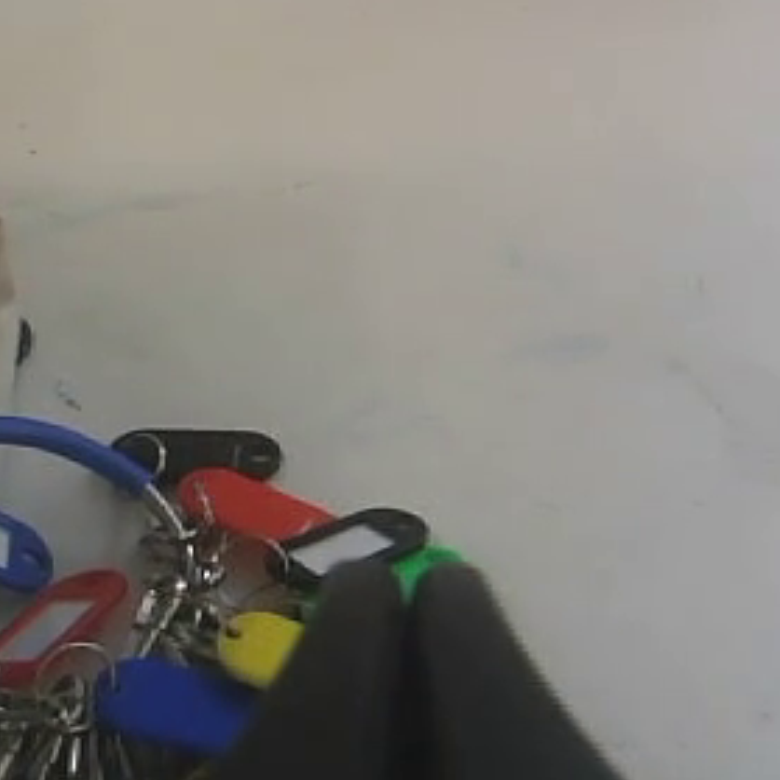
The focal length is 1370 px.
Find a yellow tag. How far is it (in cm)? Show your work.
Location: (261, 638)
Edge pixels: (238, 679), (270, 614)
Size in the image = √((270 - 238)² + (679 - 614)²) = 72 px
Physical size ≈ 1.7 cm
Depth = focal length × physical size / size in the image = 1370 × 1.7 / 72 = 32.3 cm
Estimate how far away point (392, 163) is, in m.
0.520
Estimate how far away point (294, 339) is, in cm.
43.1
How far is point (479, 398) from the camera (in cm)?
40.6
